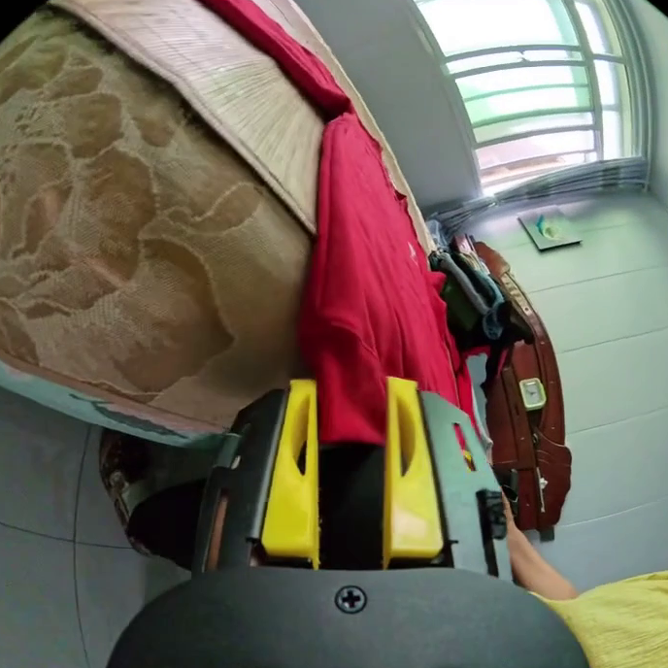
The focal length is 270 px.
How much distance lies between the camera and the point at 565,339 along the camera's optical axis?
1606 millimetres

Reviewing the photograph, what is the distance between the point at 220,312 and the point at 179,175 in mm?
76

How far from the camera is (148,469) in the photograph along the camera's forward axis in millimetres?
404

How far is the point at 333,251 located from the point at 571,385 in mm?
2097

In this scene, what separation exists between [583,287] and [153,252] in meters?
2.691

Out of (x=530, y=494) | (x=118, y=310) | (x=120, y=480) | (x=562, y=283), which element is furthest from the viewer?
(x=562, y=283)

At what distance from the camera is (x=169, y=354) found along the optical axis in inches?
5.69

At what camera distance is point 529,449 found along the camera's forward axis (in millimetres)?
1198

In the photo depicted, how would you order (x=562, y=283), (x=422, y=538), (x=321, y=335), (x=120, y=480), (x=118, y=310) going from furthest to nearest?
(x=562, y=283), (x=120, y=480), (x=321, y=335), (x=118, y=310), (x=422, y=538)

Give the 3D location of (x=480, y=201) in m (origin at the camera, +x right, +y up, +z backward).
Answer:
(1.400, 1.372, -2.350)

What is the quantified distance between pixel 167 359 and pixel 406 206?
2.801ft

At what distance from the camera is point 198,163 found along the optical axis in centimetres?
11.5

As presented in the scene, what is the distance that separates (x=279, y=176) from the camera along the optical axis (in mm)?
164

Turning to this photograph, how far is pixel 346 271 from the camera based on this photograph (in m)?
0.173

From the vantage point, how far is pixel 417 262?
740mm

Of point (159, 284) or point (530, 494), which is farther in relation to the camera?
point (530, 494)

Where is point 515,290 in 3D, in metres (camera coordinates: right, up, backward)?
(1.464, 0.411, -1.951)

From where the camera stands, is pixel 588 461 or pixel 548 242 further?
pixel 548 242

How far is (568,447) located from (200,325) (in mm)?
2037

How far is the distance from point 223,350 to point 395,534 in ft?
0.463

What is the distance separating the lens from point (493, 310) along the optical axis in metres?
1.132

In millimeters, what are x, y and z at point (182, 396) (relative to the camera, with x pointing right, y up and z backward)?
(-107, -40, -172)

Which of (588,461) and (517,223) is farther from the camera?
(517,223)
